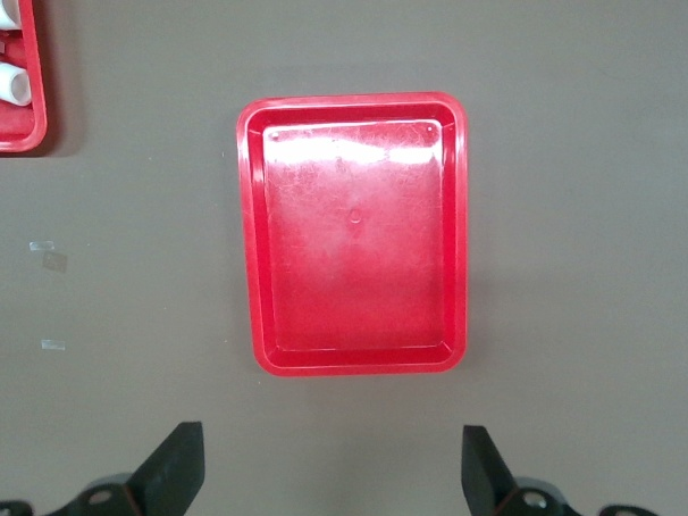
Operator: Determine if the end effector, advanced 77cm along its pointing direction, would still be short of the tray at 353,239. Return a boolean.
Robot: false
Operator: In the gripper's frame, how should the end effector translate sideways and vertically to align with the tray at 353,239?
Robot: left 0.1cm / up 5.8cm
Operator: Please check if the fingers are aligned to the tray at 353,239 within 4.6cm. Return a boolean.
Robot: false
